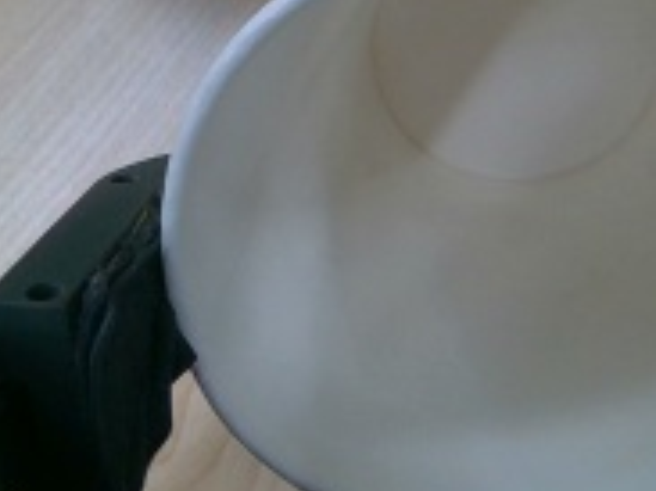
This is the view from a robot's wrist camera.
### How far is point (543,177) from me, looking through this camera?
6.3 in

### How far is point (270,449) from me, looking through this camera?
3.5 in

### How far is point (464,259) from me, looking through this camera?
5.3 in

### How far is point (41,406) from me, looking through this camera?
2.9 in

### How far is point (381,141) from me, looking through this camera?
6.2 in

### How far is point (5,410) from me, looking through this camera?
2.9 in

